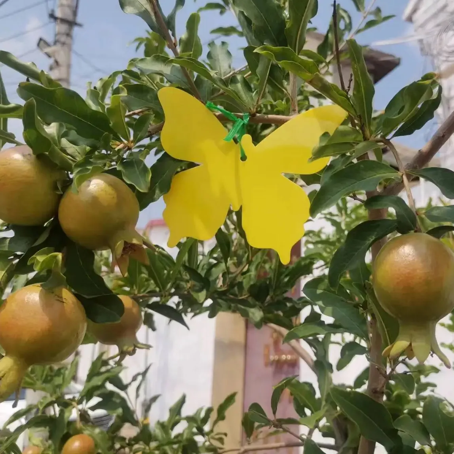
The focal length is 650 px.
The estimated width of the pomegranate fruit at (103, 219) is 5 centimetres.
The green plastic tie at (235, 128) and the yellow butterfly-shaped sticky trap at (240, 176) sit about 4 centimetres from each other.
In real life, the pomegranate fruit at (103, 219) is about 8 centimetres long.
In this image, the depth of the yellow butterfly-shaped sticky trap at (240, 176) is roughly 51 centimetres.
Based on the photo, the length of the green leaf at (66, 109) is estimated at 8 centimetres.
